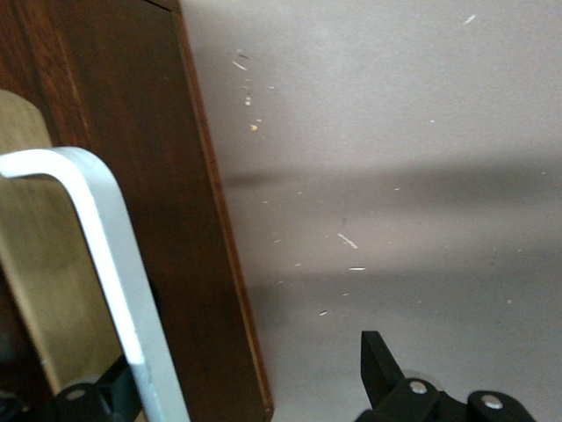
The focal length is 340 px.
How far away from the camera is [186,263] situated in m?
0.214

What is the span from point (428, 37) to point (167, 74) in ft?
0.518

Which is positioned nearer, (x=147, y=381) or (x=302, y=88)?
(x=147, y=381)

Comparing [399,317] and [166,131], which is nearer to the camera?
[166,131]

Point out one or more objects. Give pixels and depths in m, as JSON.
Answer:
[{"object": "handle", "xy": [107, 255], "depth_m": 0.110}]

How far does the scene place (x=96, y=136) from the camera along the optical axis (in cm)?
15.8

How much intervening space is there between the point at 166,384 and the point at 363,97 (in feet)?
0.613

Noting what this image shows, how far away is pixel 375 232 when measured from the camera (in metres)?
0.235

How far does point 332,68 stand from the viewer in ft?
0.696

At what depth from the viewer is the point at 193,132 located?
0.237 m

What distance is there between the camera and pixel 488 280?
0.728ft

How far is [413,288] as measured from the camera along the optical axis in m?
0.239

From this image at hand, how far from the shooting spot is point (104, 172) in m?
0.115

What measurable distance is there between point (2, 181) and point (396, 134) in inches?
7.72

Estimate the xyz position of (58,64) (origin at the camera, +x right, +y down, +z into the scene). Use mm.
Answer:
(-96, -64, 143)

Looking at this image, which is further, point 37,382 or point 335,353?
point 335,353

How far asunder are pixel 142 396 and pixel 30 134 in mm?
105

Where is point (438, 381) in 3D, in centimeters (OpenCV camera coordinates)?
(11.6, 12.5, 25.3)
